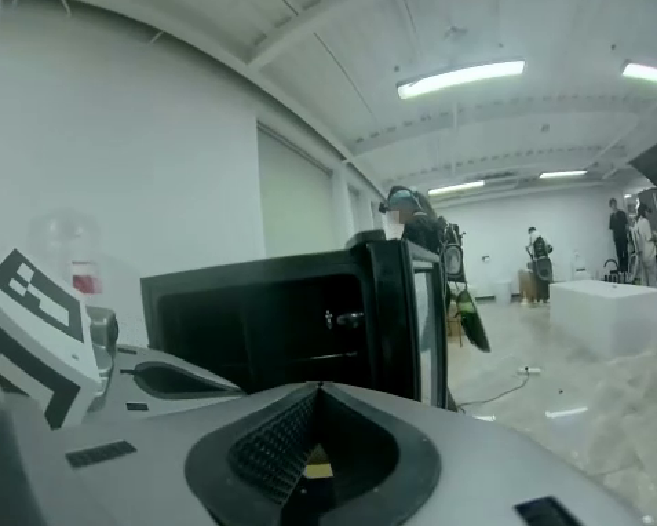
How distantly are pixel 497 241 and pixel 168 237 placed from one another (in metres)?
5.46

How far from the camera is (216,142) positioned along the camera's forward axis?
1170 millimetres

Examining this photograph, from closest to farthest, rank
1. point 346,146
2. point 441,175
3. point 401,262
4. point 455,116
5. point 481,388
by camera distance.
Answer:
point 401,262 < point 481,388 < point 455,116 < point 346,146 < point 441,175

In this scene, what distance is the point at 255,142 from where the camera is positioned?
1472 millimetres

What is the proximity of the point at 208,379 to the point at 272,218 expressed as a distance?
1.67 metres

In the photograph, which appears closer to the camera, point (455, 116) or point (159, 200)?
point (159, 200)

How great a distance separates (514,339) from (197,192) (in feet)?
10.93

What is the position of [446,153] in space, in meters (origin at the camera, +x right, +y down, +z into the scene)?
(1.894, -1.785, 2.938)

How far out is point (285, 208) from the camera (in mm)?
1880

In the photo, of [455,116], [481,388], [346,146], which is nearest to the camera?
[481,388]

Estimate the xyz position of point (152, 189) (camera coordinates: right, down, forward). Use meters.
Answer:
(-0.861, -0.378, 0.824)

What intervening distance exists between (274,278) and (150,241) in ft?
3.12

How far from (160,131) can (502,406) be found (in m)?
2.67

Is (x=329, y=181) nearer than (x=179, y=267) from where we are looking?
No

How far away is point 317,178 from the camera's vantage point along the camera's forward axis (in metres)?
2.48

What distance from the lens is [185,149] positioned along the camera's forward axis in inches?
38.69

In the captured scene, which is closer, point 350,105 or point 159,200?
point 159,200

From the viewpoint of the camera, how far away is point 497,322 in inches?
102.04

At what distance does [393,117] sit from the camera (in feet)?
7.21

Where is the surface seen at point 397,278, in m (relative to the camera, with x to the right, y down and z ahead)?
(0.076, 0.017, 0.223)

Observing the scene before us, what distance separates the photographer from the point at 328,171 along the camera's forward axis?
2727 mm

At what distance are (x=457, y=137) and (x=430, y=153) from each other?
0.52 m

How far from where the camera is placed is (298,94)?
67.91 inches
